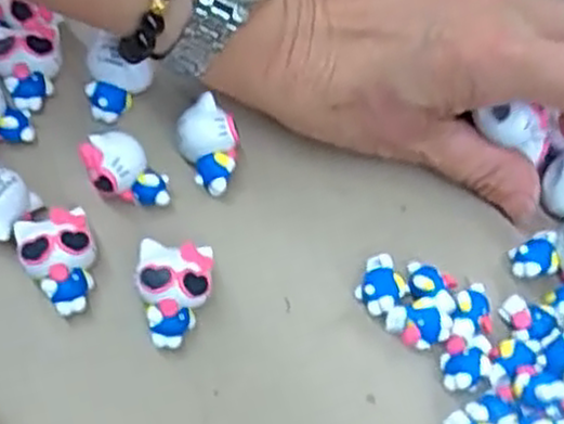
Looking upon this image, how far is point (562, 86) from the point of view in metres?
0.27

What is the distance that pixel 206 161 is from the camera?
29.4cm

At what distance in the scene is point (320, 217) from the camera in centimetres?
30.2

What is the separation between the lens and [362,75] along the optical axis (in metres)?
0.28

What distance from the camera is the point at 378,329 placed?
11.26 inches

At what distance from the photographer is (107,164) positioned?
0.28m

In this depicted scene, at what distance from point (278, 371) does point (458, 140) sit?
0.11 metres

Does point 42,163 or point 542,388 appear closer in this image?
point 542,388

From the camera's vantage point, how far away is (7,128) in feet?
0.97

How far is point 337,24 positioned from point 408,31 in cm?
2.6

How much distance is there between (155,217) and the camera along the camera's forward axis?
0.30 metres

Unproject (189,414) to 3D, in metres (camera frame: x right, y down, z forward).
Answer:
(-0.031, 0.068, 0.266)

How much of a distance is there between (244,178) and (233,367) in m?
0.07

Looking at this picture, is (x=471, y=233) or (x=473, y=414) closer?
(x=473, y=414)

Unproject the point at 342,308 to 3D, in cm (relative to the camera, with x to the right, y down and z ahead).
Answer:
(2.2, 3.5, 28.7)

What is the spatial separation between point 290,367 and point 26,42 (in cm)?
15.7

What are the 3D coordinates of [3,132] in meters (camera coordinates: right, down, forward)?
(-0.104, -0.029, 0.295)

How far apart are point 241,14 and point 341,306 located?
4.19 inches

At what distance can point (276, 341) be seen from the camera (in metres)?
0.28

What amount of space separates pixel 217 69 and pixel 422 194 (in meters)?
0.09

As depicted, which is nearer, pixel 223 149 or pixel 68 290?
pixel 68 290
